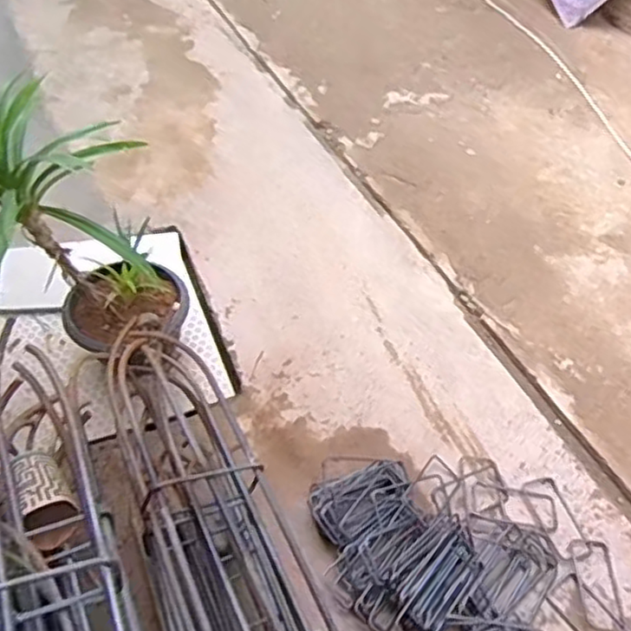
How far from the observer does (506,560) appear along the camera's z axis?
1.067m

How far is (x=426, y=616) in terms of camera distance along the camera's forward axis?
100.0cm

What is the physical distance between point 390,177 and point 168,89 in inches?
30.66

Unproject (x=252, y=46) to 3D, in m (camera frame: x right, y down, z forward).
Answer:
(-0.211, -0.915, 2.327)

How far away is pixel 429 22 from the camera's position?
244.8cm

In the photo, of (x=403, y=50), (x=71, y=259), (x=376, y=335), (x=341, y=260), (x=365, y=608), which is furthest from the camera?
(x=403, y=50)

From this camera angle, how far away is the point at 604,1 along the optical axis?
7.758 ft

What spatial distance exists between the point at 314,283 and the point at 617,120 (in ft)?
3.777

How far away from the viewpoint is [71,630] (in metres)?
0.704

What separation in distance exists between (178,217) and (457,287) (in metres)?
0.698

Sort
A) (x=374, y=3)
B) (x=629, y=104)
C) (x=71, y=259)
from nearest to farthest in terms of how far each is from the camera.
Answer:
(x=71, y=259) → (x=629, y=104) → (x=374, y=3)

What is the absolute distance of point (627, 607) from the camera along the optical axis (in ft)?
3.440

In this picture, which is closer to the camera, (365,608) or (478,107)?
(365,608)

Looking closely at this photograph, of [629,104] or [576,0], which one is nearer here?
[629,104]

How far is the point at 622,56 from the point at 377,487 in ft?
6.217

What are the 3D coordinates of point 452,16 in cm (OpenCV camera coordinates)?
(50.4, -109.5, 247.0)

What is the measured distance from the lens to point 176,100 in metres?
2.060

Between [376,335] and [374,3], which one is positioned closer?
[376,335]

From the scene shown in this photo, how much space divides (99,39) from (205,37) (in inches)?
13.85

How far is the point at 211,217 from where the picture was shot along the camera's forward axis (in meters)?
1.682

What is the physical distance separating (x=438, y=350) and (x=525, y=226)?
49.2cm

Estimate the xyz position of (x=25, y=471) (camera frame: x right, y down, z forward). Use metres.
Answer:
(-0.326, 0.176, 0.771)

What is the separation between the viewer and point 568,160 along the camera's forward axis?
1877mm
